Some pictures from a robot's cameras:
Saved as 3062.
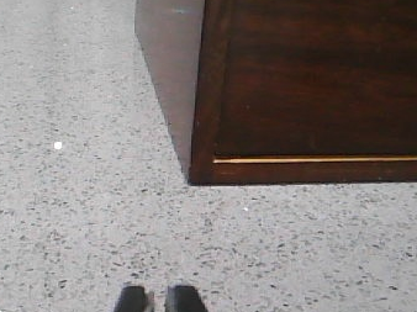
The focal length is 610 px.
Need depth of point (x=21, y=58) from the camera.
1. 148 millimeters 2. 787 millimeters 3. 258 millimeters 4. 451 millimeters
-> 4.
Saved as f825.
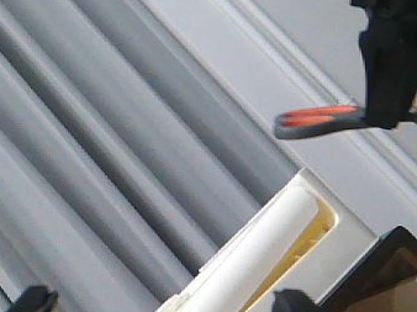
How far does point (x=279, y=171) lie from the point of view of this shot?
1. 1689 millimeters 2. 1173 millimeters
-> 2.
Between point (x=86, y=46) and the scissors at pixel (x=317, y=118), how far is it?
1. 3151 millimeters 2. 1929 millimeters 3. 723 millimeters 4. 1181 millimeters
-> 3.
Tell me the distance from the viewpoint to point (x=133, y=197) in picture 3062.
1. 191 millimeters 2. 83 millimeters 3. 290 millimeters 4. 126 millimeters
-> 3.
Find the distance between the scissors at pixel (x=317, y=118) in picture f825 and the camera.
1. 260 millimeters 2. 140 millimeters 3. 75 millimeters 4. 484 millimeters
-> 4.
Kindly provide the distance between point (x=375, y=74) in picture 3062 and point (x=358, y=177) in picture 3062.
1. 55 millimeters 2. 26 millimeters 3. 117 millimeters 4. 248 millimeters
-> 1.
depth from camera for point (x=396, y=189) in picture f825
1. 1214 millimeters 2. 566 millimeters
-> 1.
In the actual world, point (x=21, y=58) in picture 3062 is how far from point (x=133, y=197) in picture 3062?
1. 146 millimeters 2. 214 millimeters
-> 2.
